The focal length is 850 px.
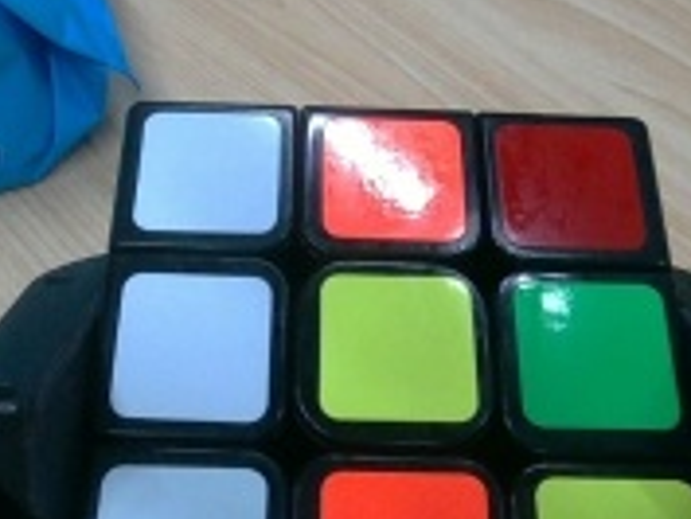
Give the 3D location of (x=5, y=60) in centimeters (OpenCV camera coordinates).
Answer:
(-6.9, -4.0, 16.8)

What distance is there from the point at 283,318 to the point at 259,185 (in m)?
0.013

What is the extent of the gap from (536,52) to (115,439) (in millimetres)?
203

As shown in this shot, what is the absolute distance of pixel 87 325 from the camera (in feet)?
0.228

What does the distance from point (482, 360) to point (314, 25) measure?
0.185 meters

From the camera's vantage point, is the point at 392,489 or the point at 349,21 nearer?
the point at 392,489

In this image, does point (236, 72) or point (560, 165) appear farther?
point (236, 72)

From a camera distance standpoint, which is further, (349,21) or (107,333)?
(349,21)

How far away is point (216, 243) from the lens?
0.239 ft

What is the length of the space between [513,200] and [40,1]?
4.95 inches

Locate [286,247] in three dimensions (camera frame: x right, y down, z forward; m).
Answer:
(-0.005, -0.001, 0.074)

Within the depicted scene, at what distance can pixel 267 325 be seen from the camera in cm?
7.0

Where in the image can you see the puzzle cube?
(384, 380)

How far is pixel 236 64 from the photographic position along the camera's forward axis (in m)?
0.226

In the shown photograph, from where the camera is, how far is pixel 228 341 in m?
0.069

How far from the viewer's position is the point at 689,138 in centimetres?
23.2

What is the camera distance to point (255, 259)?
0.072 metres

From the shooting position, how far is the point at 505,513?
0.066m
